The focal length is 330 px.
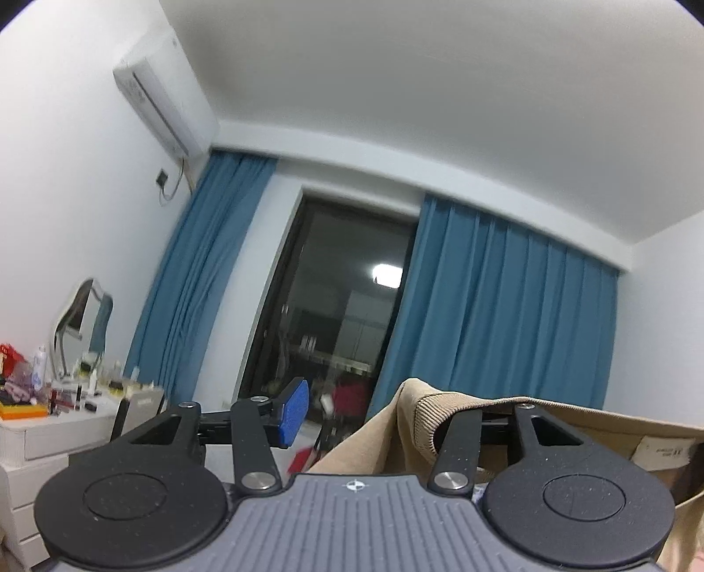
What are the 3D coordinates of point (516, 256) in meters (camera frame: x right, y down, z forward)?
(1.014, -0.295, 1.856)

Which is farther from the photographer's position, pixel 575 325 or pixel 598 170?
pixel 575 325

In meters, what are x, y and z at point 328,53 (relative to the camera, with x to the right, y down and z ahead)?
(-0.122, -1.188, 1.226)

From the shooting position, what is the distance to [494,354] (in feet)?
5.80

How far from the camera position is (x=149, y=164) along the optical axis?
1425mm

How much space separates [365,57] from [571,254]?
5.797 ft

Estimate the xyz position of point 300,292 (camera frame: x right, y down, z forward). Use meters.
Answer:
(-0.335, -0.072, 2.067)

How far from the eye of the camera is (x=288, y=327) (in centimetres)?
203.5

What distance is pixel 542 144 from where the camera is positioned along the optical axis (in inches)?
54.10

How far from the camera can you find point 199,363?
6.003 feet

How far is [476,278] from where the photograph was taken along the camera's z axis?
184.4 centimetres

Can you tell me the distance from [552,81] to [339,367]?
76.20 inches

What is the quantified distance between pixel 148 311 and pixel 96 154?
1076 mm

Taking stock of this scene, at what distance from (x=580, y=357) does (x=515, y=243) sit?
0.88m

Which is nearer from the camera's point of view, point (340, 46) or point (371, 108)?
point (340, 46)

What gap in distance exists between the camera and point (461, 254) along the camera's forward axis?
73.12 inches

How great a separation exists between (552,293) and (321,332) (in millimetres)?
1502

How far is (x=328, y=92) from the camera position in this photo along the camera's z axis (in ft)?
4.92

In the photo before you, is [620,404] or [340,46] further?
[620,404]

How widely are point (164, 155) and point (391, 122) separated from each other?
1312 mm

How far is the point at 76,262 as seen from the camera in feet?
3.65
